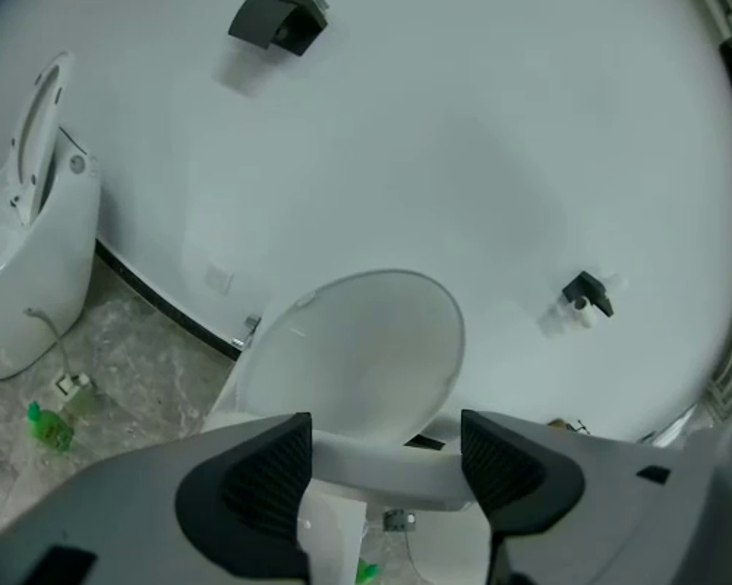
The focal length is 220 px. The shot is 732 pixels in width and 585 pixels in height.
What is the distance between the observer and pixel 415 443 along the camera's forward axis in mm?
1043

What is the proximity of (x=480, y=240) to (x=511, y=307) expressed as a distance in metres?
0.255

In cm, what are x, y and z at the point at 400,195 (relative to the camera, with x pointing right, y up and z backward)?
(8.0, 23.5, -50.5)

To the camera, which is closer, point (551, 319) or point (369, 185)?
point (369, 185)

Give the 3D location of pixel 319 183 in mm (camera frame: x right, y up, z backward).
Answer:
(-115, 266, -512)

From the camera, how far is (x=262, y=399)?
1.164 ft

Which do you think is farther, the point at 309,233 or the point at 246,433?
the point at 309,233

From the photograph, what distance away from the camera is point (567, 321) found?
0.602 m

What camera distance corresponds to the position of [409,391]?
0.367 m

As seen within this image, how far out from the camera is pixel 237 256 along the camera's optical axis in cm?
62.3

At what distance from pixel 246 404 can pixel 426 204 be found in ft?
1.886

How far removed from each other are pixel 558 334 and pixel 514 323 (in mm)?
217

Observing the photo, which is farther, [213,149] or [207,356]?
[207,356]

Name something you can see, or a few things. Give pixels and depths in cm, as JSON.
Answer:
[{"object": "lid", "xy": [355, 353], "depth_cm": 33.6}, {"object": "seat", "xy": [387, 477], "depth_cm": 8.0}]

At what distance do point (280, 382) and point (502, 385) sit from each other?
34.25 inches

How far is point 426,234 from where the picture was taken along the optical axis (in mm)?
543

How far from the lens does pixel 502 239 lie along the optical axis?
518 millimetres

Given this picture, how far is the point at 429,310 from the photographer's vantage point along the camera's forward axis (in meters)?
0.317
